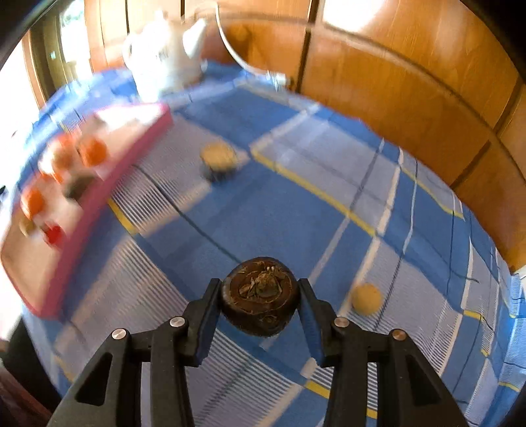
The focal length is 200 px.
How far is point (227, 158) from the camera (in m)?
0.187
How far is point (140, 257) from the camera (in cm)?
14.5
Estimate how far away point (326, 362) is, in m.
0.060
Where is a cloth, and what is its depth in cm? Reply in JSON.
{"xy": [296, 213], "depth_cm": 19.1}
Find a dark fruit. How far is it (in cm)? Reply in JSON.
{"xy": [260, 296], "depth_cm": 9.7}
